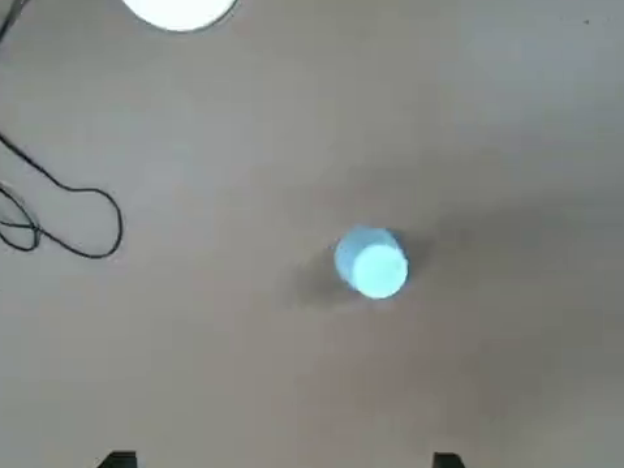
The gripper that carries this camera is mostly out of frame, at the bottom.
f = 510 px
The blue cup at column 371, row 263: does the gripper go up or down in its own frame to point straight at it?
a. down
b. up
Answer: b
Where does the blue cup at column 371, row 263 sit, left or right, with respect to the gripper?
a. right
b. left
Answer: a
